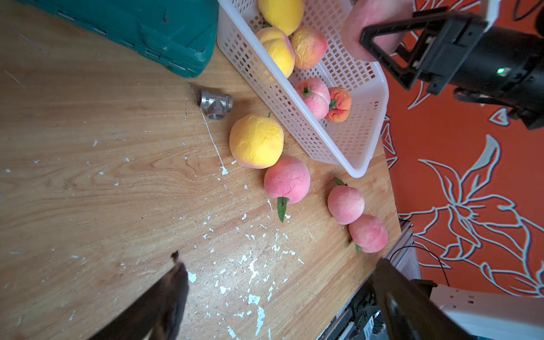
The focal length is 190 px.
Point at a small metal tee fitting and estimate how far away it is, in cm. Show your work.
Position in the image: (214, 102)
Edges: (197, 102), (231, 108)
Span in pixels = sqrt((231 - 197)**2 + (108 - 102)**2) = 35 px
True span ~ 4.8 cm
Distance = focal length * true span / span in pixels = 190 * 4.8 / 35 = 26.1 cm
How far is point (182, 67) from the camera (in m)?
0.246
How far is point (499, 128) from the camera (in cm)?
48.3
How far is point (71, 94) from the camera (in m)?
0.202
